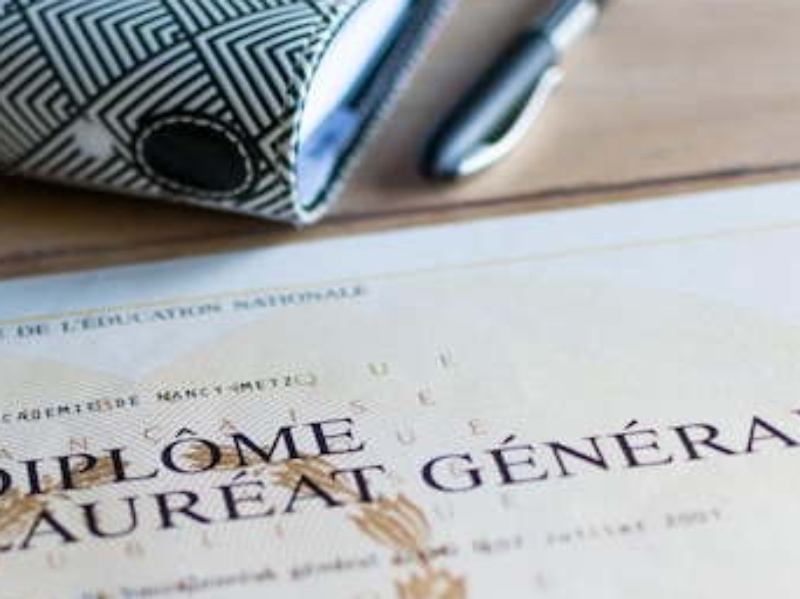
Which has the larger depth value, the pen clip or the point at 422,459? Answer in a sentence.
Of the pen clip and the point at 422,459, the one with the larger depth is the pen clip.
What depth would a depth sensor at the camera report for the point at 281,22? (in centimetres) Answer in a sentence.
The range from the camera to the point at 281,22 is 38.2 centimeters.
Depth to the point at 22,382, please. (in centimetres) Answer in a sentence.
The point at 22,382 sits 37.9 centimeters from the camera.
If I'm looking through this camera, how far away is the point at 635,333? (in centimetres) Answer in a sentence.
The point at 635,333 lies at roughly 38.0 centimeters from the camera.
